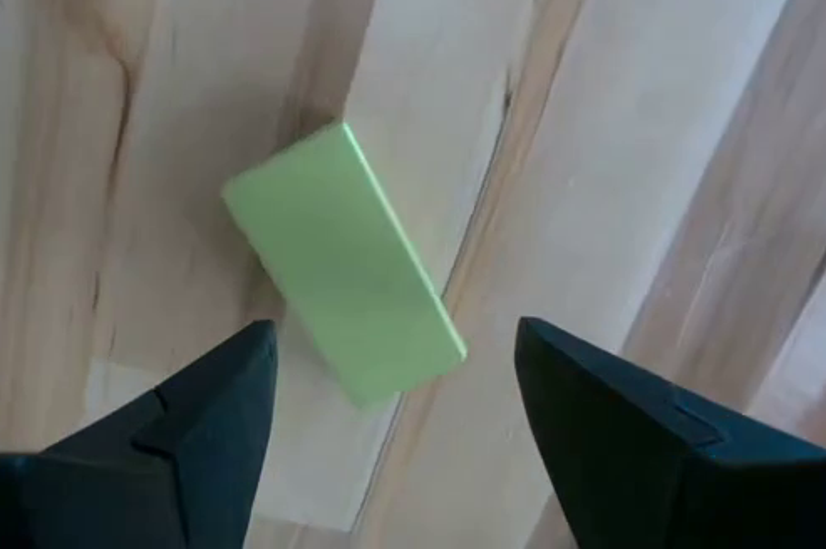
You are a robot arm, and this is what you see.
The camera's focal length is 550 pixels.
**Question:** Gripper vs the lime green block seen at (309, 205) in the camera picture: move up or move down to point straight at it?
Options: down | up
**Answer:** up

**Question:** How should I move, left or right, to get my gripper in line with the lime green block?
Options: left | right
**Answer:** left

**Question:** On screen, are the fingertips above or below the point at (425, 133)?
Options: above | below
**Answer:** below

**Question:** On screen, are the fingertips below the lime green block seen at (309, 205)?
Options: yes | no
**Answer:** yes

